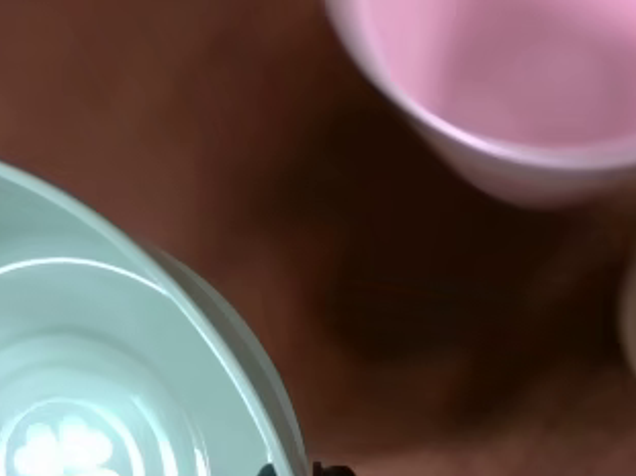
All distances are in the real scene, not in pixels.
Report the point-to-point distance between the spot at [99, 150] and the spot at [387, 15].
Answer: 110 mm
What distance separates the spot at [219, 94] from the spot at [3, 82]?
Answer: 91 mm
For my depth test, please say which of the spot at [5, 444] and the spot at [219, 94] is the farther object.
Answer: the spot at [219, 94]
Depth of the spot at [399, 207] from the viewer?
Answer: 204 mm
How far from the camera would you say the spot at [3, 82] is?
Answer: 253 mm
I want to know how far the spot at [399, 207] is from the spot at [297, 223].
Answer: 33 mm
